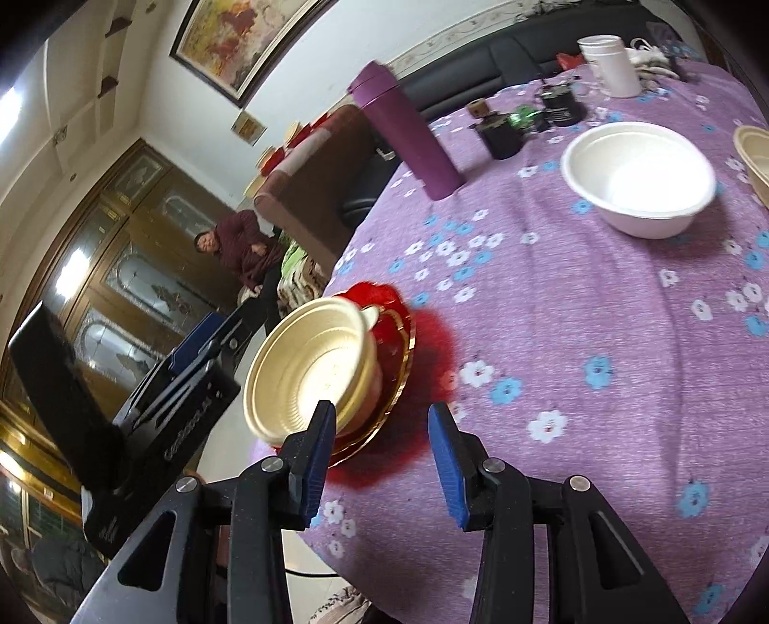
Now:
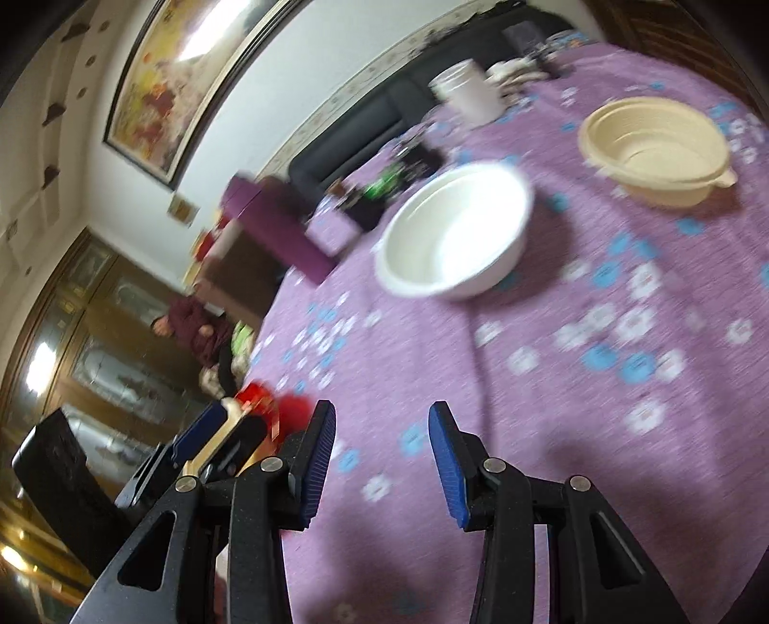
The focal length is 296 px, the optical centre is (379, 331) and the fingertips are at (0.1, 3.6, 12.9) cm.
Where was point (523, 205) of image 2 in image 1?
[710, 174]
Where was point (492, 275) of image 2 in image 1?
[677, 224]
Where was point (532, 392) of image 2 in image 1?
[710, 341]
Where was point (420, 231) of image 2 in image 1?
[589, 164]
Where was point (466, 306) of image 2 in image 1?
[646, 247]
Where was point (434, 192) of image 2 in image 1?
[611, 134]
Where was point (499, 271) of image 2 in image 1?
[681, 224]
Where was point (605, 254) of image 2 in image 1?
[751, 244]
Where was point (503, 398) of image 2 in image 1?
[689, 341]
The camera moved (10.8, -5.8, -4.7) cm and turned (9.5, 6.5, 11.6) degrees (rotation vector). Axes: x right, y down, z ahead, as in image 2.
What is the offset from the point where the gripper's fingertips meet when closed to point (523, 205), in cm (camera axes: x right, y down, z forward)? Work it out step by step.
In image 1: (710, 174)
Lens distortion: too large to triangulate
Depth ~ 17.9 cm
Right of the camera ~ 10.2 cm
Down from the camera ~ -9.0 cm
Offset = (right, down, depth) - fingertips = (10.2, -9.0, 17.9) - (0.1, 3.6, 12.9) = (10.1, -12.6, 5.0) cm
If I closed now, would that point be between the fingertips? no
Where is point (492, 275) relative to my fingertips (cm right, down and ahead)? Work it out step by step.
In image 1: (677, 224)
Lens distortion: too large to triangulate
Depth ~ 20.2 cm
Right of the camera ~ 8.2 cm
Down from the camera ~ -4.1 cm
Offset = (right, down, depth) - fingertips = (8.2, -4.1, 20.2) - (0.1, 3.6, 12.9) = (8.1, -7.7, 7.3) cm
If I closed now, would that point be between the fingertips? no
